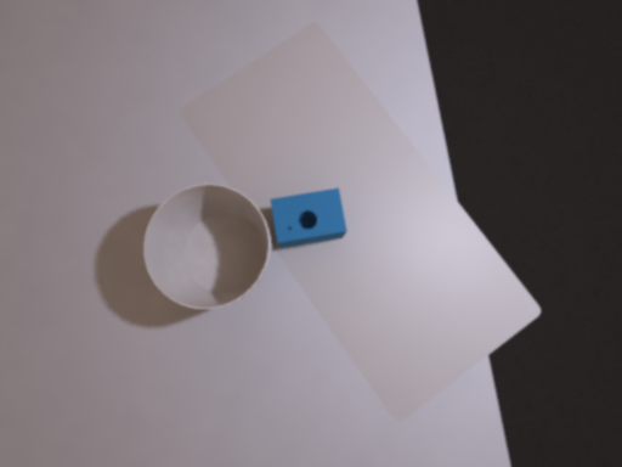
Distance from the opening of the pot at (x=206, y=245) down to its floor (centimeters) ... 7.7 centimeters
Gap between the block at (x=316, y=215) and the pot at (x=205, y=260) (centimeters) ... 0.6 centimeters
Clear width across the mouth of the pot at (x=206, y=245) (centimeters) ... 11.4 centimeters
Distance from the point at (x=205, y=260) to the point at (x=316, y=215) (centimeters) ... 14.0 centimeters
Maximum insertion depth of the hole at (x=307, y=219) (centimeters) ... 2.4 centimeters
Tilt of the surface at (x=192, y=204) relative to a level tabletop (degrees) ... 81°
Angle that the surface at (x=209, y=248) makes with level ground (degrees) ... 0°
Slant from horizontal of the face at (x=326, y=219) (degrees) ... 0°
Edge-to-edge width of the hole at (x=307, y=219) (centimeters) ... 1.9 centimeters
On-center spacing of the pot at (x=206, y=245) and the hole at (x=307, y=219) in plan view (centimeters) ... 9.7 centimeters
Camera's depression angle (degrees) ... 82°
